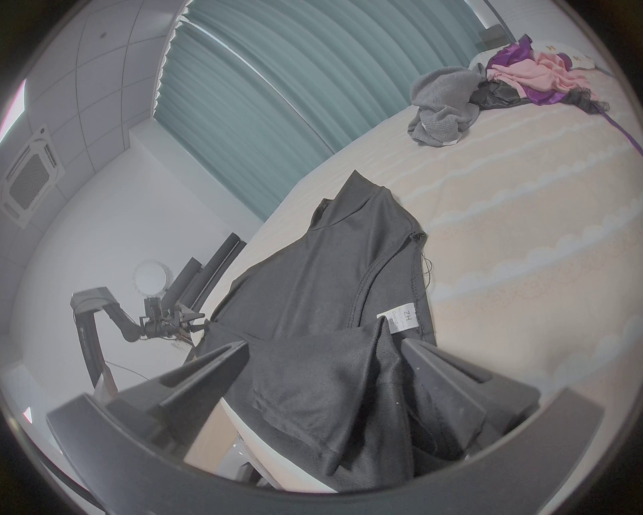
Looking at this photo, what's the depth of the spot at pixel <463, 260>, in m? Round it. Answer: 0.12
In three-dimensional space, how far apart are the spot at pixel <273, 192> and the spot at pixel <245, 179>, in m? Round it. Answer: 0.46
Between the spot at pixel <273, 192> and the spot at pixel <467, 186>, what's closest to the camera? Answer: spot at pixel <467, 186>
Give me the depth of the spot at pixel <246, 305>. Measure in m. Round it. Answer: 0.37
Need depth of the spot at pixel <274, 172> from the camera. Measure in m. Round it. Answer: 1.96
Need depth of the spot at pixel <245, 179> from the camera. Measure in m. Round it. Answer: 2.18
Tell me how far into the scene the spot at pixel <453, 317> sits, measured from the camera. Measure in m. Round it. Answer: 0.10
